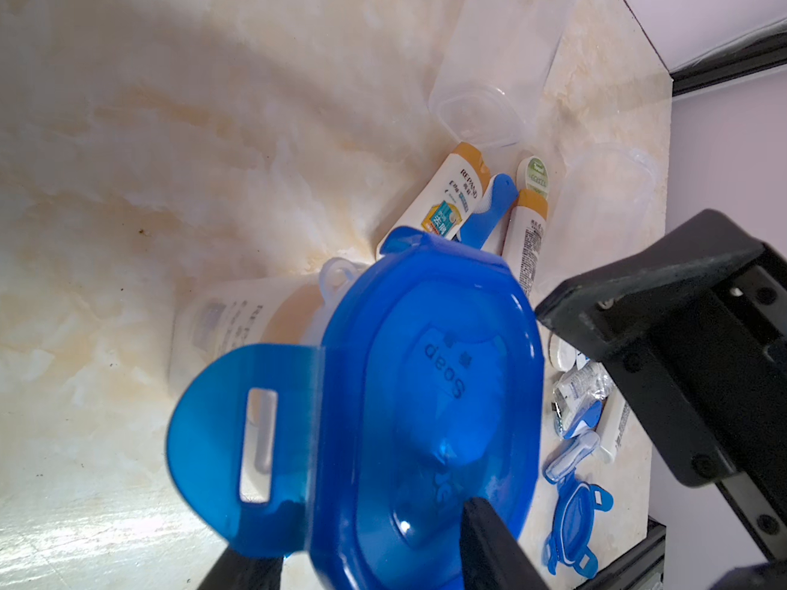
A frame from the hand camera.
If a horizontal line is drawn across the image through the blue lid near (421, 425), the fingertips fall below it.
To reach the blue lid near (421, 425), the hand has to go right.
